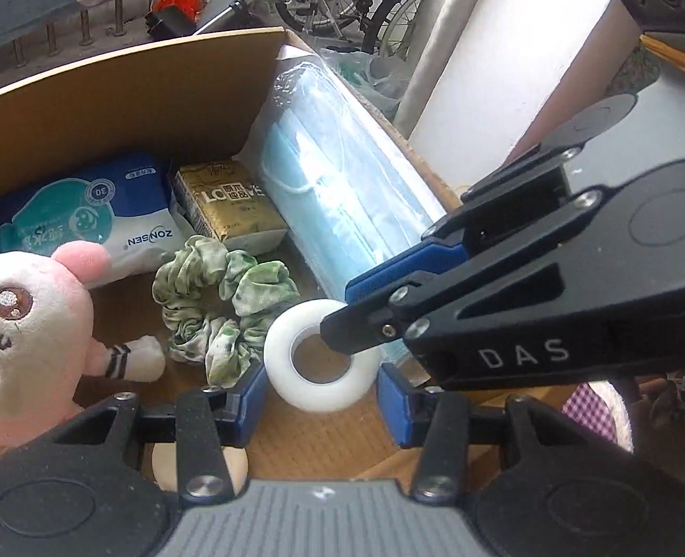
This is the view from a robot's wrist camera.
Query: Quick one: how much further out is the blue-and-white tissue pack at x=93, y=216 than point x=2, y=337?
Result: 91 millimeters.
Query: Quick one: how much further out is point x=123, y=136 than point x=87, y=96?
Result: 40 millimeters.
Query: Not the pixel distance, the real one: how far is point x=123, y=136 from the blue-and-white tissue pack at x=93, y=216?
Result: 66 millimeters.
